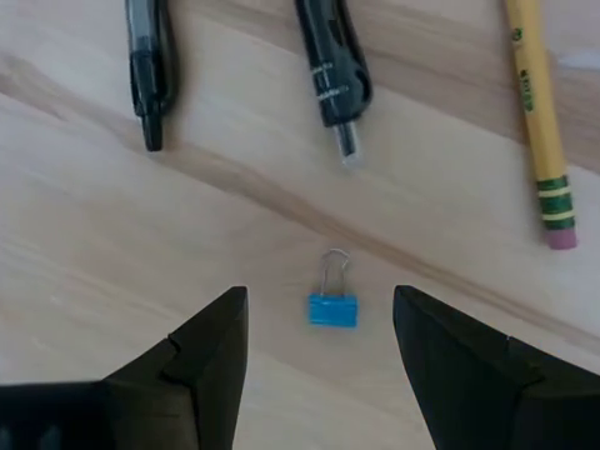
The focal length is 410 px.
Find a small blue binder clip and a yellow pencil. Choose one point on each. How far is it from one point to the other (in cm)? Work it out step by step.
Small blue binder clip: pixel (334, 306), depth ≈ 12.6 cm
Yellow pencil: pixel (534, 75), depth ≈ 10.7 cm
Offset across the image ≈ 8.3 cm
Depth offset = 12.6 - 10.7 = 1.9 cm
Distance = √(offset across the image² + depth offset²) = √(8.3² + 1.9²) = 8.5 cm
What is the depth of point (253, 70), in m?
0.12
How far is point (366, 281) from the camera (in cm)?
12.8
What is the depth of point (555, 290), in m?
0.12
